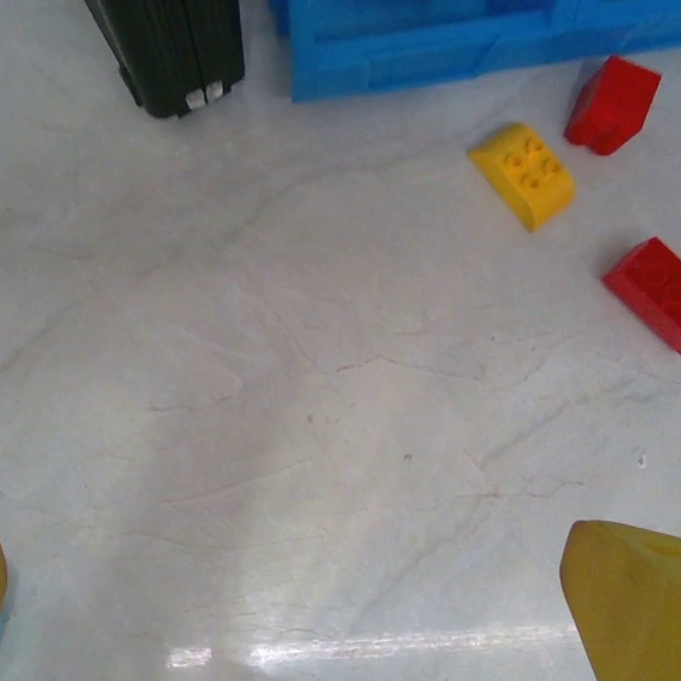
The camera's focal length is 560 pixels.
Which side of the photo is the black case located at (179, 50) not on, left or right?
(a) right
(b) left
a
To spot the yellow brick located at (514, 159) near the beginning of an edge-to-edge sweep of the photo, should the sweep begin at the left or right edge?
(a) right
(b) left
a
If one sentence says the black case located at (179, 50) is not left of centre and another says the black case located at (179, 50) is not right of centre, which sentence is wrong, the first or the second?
(a) the second
(b) the first
b
